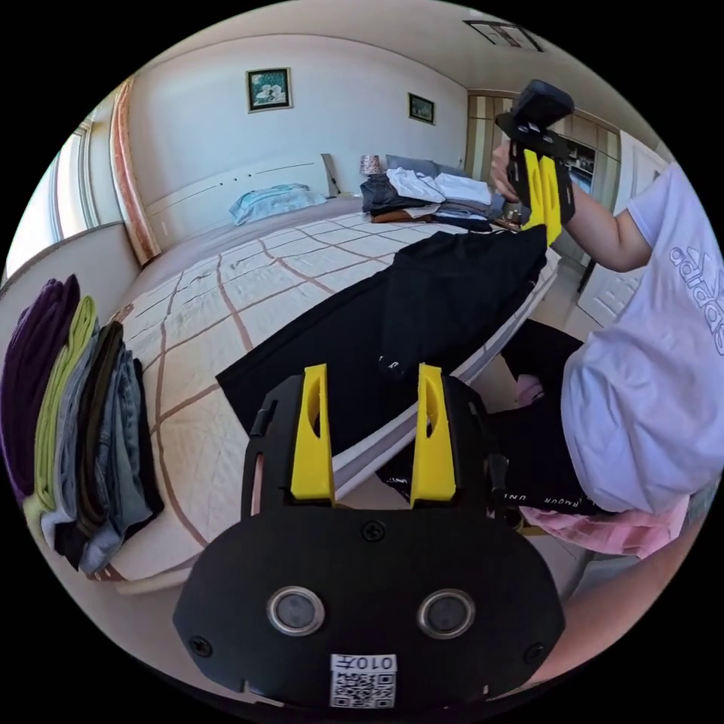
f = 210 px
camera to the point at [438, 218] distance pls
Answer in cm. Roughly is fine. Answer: 83cm
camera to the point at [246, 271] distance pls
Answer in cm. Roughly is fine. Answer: 53cm
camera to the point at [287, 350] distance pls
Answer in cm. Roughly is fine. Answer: 29cm
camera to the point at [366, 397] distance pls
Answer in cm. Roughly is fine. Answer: 26cm
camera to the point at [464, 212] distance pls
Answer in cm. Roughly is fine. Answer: 75cm
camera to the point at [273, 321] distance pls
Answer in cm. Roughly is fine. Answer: 35cm
